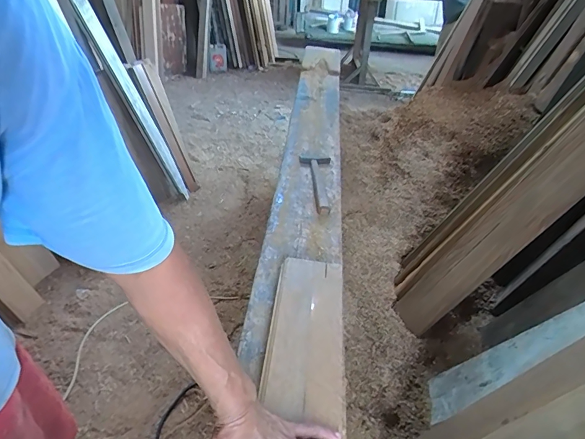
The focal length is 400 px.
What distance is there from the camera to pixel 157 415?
1.17 metres

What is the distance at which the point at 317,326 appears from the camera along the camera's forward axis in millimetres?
660

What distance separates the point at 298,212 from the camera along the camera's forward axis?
3.181ft

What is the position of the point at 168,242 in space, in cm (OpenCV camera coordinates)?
(-12.7, 2.3, 40.8)

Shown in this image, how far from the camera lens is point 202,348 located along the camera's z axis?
44.3 cm

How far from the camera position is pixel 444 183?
1.42 meters

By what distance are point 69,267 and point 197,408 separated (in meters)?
0.86

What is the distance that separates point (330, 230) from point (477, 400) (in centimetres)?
48.1

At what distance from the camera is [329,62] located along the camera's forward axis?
1.72 m

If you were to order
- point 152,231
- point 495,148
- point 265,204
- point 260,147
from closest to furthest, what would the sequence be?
point 152,231
point 495,148
point 265,204
point 260,147

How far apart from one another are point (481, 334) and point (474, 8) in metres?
0.98

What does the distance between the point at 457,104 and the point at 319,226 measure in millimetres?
972

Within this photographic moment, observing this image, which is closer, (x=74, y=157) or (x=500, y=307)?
(x=74, y=157)

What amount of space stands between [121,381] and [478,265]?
3.583 feet

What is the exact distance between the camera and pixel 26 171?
266 mm

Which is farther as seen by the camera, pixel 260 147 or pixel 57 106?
pixel 260 147

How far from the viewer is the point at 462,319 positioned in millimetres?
1199

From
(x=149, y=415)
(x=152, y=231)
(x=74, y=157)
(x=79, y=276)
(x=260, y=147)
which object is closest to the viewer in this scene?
(x=74, y=157)

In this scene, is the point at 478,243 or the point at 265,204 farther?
the point at 265,204

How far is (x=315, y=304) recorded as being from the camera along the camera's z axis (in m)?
0.70

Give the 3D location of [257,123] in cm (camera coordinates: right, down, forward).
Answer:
(-25.3, -69.6, 288.0)

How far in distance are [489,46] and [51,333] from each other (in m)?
1.89

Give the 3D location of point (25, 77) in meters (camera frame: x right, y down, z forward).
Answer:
(-0.153, -0.081, 0.228)
